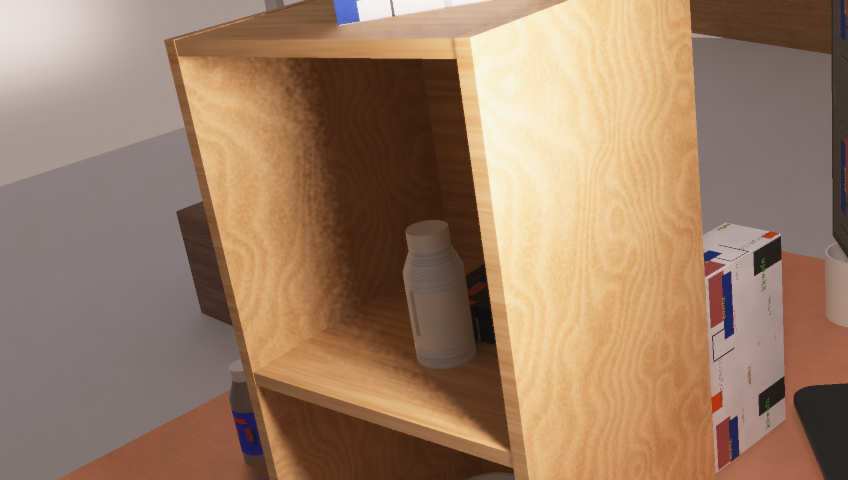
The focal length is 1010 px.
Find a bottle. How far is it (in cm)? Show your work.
Location: (437, 297)
Endpoints: (425, 221), (448, 368)
Span in the image = sqrt((448 - 425)^2 + (368 - 221)^2) = 149 px
True span ≈ 10.6 cm
Depth = focal length * true span / span in the image = 1010 * 10.6 / 149 = 71.9 cm
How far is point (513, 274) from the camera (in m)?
0.565
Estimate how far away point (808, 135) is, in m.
4.031
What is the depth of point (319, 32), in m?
0.605
